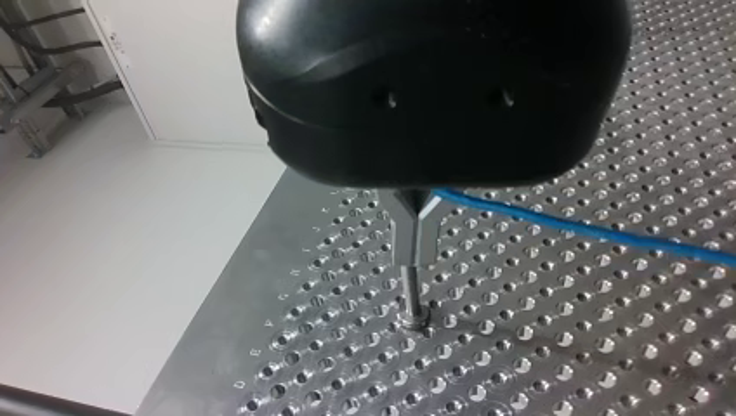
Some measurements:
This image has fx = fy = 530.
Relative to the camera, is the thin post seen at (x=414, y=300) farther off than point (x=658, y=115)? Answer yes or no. no
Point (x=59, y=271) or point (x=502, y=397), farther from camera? Probably point (x=59, y=271).
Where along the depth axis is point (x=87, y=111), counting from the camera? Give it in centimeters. The depth is 201.3 centimetres.
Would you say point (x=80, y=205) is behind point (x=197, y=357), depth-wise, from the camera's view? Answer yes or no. yes
